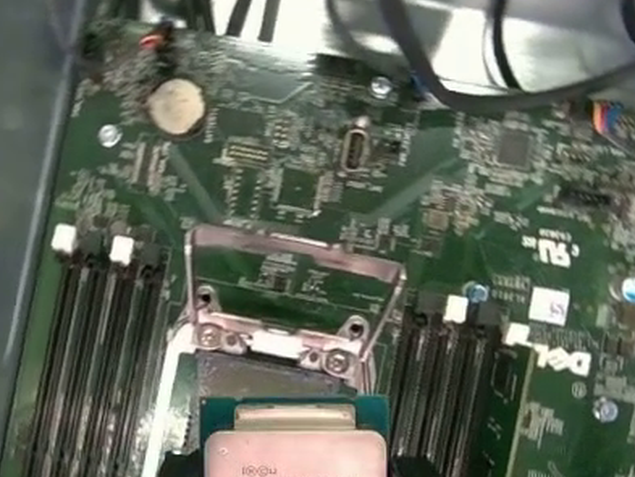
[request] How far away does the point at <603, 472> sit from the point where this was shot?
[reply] It's 0.239 m away.
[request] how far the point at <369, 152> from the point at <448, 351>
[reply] 0.077 m
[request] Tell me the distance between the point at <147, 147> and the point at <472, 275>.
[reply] I'd say 0.129 m.
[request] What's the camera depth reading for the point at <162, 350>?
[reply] Around 0.232 m.
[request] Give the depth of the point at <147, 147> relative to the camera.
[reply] Depth: 0.234 m.
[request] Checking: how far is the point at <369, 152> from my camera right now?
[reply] Roughly 0.238 m from the viewpoint.
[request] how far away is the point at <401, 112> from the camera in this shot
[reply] Roughly 0.239 m.
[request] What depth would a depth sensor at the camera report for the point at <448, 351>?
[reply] About 0.235 m from the camera.
